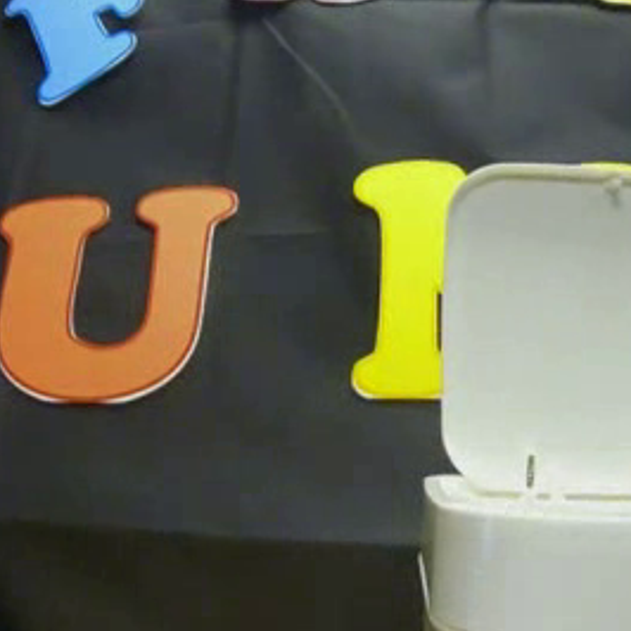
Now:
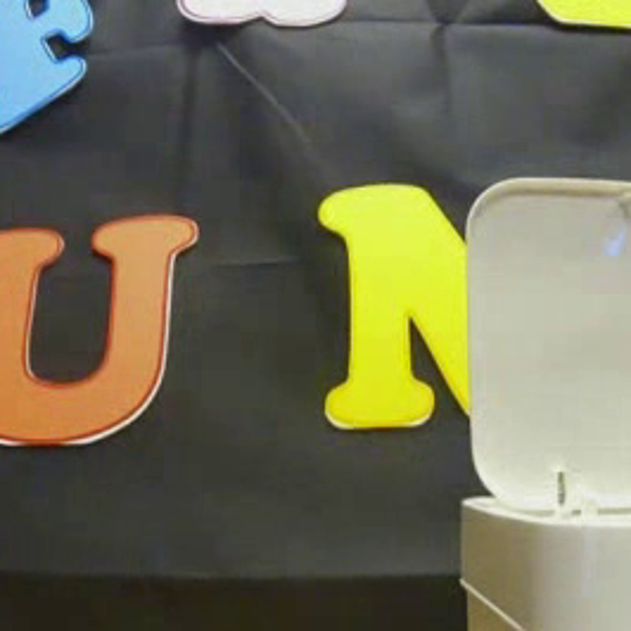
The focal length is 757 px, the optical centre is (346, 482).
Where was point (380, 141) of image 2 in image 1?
[419, 117]
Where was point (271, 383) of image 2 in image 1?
[301, 350]
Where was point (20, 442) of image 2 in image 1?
[61, 399]
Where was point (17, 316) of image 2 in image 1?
[63, 280]
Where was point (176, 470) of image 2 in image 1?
[207, 432]
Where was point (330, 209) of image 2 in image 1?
[365, 183]
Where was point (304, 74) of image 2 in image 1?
[346, 51]
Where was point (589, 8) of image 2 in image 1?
out of view
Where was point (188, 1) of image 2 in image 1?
out of view
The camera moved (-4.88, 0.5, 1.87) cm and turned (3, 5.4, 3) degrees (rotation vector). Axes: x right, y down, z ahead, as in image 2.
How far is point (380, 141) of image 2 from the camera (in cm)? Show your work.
Match in image 1: (419, 117)
Lens distortion: too large to triangulate
Estimated depth ≈ 73.6 cm
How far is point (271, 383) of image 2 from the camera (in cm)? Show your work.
Match in image 1: (301, 350)
Lens distortion: too large to triangulate
Estimated depth ≈ 72.3 cm
